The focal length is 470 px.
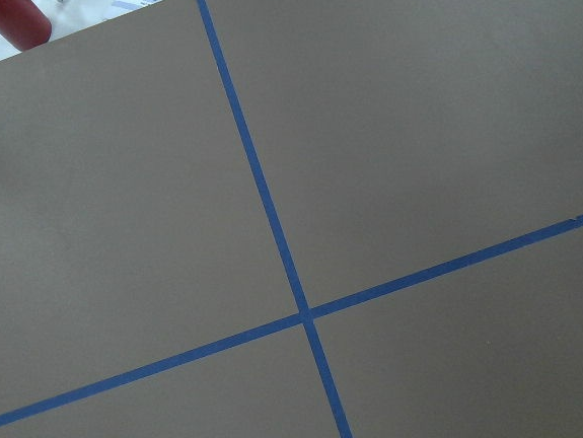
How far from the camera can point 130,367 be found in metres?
0.456

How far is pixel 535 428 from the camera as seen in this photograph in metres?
0.411

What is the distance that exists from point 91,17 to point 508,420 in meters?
0.708

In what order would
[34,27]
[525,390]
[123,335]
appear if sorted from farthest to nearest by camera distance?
[34,27]
[123,335]
[525,390]

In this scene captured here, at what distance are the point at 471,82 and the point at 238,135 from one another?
0.250 m

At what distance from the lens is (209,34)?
53.5 cm

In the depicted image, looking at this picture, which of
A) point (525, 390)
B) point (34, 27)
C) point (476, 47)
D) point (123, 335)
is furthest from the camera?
point (34, 27)

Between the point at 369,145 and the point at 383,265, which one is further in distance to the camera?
the point at 369,145

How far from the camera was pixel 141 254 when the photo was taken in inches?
18.95

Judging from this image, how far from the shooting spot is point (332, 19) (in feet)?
1.720

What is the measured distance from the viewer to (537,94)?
18.92 inches

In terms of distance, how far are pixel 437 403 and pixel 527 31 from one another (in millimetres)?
388

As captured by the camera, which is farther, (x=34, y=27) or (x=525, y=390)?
(x=34, y=27)

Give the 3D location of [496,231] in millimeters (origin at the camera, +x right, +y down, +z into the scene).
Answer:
(195, 12, 453)

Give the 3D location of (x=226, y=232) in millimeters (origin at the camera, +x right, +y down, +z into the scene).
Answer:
(-66, 14, 478)

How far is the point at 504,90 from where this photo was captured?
0.485 meters

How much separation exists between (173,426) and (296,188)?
257mm

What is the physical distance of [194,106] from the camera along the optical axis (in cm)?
51.6

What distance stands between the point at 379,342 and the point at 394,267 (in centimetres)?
7.2

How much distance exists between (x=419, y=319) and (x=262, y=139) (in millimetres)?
240

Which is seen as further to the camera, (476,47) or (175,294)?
(476,47)

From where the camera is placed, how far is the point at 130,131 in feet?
1.694

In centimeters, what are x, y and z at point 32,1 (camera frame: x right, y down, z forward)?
(-35.5, -29.9, 63.3)
